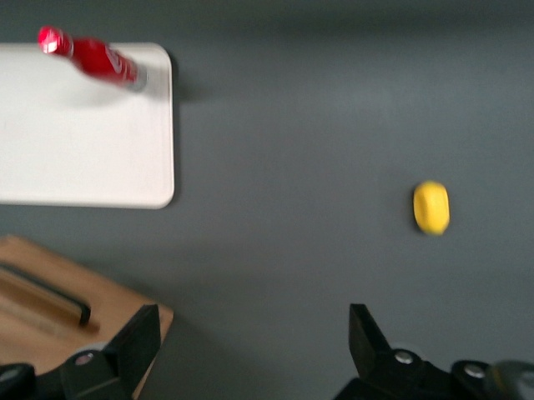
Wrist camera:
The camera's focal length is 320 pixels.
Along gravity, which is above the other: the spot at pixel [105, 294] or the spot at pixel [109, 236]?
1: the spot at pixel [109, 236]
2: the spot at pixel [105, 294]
2
